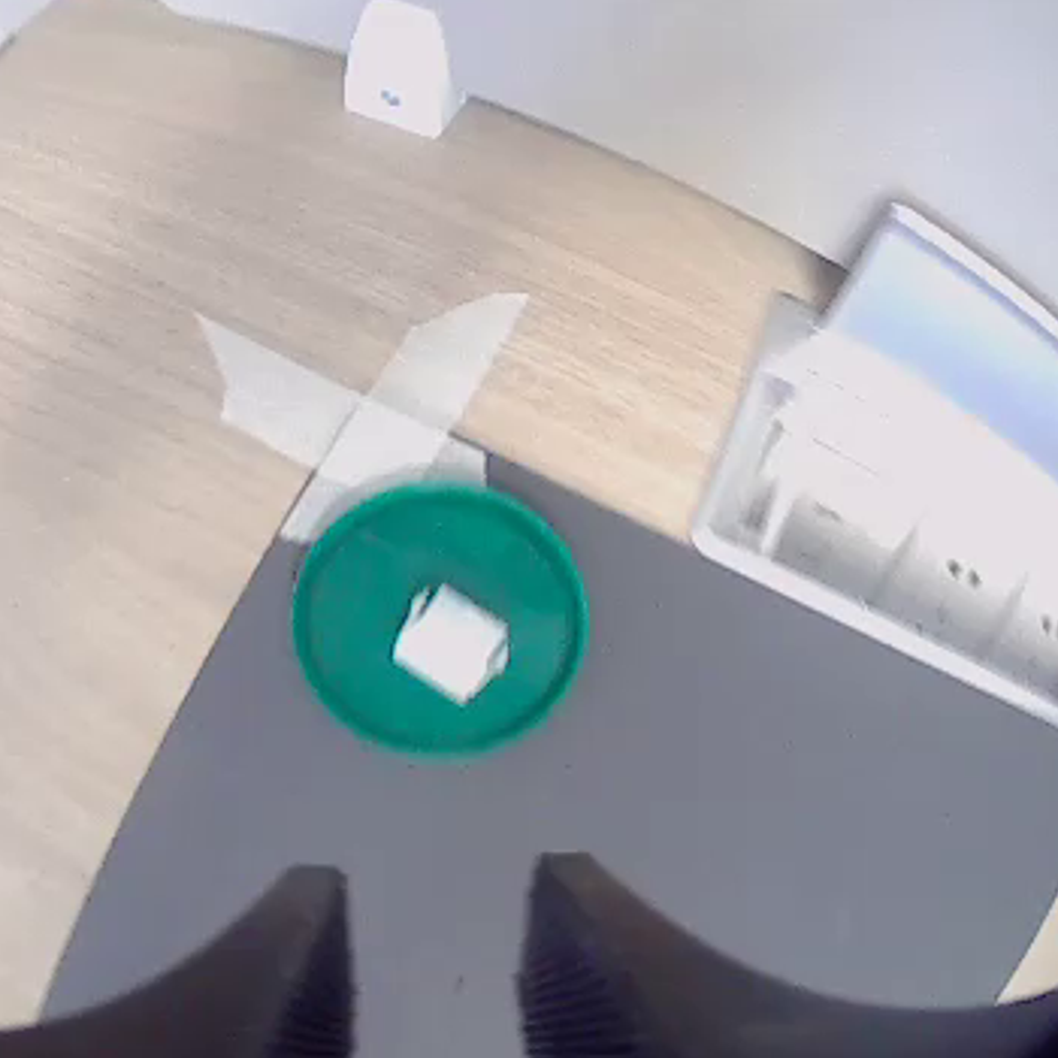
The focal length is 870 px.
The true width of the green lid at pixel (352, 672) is 0.087 m.
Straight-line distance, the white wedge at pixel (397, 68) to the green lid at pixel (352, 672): 0.221 m.
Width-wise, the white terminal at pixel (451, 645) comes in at 0.029 m.
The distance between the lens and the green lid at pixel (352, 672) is 0.243 m.
